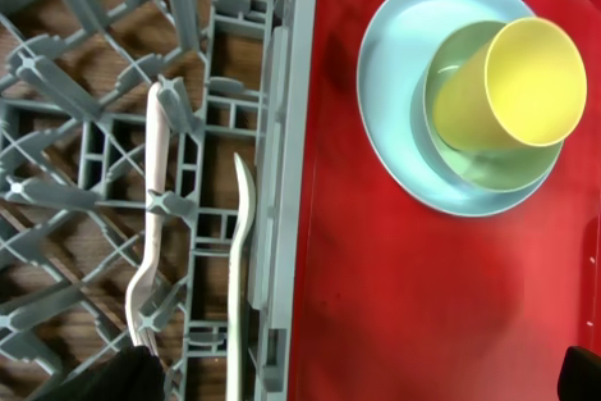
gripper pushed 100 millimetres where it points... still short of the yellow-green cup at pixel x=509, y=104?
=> yes
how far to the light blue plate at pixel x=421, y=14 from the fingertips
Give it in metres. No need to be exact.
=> 0.29 metres
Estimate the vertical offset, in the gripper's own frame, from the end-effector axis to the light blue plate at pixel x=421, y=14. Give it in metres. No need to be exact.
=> 0.08 metres up
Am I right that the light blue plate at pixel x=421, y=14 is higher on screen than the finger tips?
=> yes
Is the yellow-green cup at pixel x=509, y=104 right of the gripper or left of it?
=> right
